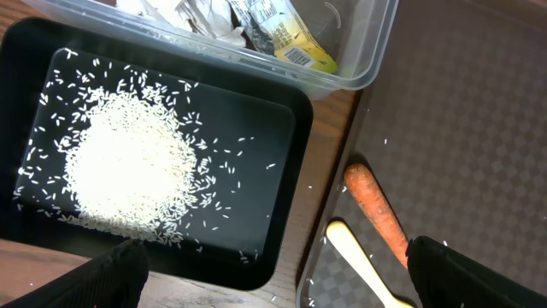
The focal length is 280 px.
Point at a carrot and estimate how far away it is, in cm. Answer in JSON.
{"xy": [361, 184], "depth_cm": 27.3}
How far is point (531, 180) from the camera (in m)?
0.312
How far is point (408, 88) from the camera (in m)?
0.301
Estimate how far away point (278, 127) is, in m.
0.286
